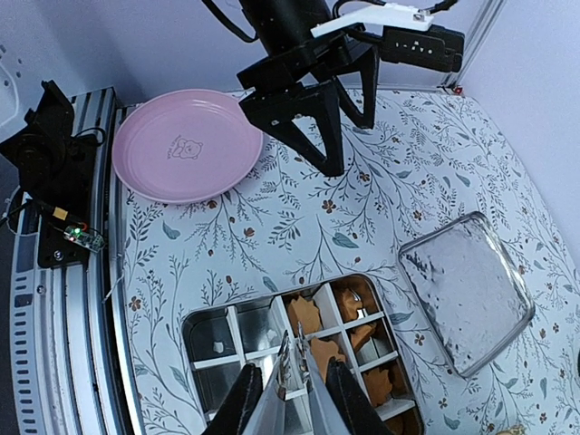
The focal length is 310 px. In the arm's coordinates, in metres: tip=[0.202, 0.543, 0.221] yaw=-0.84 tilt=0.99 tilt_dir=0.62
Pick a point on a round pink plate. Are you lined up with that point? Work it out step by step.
Round pink plate: pixel (188, 145)
Where the gripper would land if lowered straight down: (260, 380)
Gap right in the image ≈ -0.107 m
Gap up in the image ≈ 0.282 m
Image right, in the arm's axes = (cos(yaw), sin(yaw)) = (cos(-0.84), sin(-0.84)) = (0.667, -0.745)
Image up, in the arm's axes = (-sin(yaw), cos(yaw)) = (0.745, 0.667)
Move = gap right · image right + gap up · image up = -0.107 · (0.667, -0.745) + 0.282 · (0.745, 0.667) = (0.139, 0.268) m
Target = tip + move = (0.202, 0.543) + (0.139, 0.268) = (0.341, 0.811) m
Distance to move = √(0.139² + 0.268²) = 0.302 m
Lined up (within 0.02 m)? 0.302 ≥ 0.02, so no
